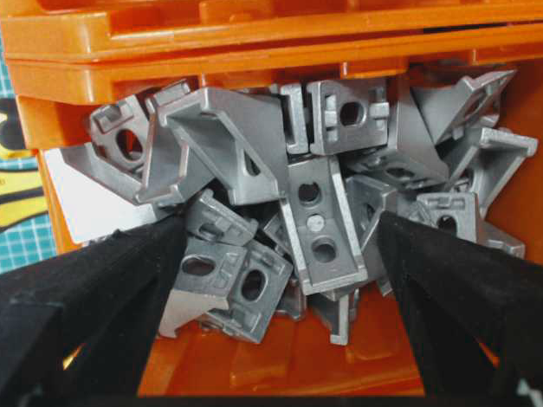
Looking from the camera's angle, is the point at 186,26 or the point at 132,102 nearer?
the point at 186,26

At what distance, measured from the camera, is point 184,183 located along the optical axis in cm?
15.5

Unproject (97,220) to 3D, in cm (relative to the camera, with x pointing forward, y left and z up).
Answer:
(15.7, 4.9, -0.5)

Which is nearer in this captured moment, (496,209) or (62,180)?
(62,180)

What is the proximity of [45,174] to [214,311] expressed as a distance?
0.067 metres

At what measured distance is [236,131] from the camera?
14.4cm

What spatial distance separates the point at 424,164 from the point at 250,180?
55 millimetres

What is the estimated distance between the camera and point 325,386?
0.557 ft

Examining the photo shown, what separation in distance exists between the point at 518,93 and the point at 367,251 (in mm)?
74

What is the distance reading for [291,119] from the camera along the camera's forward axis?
0.505 feet

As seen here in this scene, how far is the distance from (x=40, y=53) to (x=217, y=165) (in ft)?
0.176

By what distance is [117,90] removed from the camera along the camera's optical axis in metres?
0.135

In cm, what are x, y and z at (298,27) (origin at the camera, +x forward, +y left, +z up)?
(13.6, -0.6, 4.2)

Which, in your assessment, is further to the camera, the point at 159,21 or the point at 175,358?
the point at 175,358

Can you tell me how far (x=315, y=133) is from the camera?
0.150 m

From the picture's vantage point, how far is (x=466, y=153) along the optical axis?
177 millimetres

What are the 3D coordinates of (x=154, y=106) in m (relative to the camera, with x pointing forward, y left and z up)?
(0.170, 0.035, 0.029)

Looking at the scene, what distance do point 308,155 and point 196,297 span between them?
51 millimetres

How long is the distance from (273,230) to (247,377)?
0.046 metres

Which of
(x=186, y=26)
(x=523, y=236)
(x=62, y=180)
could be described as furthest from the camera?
(x=523, y=236)

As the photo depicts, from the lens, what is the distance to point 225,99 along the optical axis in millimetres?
142

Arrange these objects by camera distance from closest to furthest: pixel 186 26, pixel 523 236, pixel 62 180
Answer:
1. pixel 186 26
2. pixel 62 180
3. pixel 523 236

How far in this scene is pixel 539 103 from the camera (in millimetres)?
177
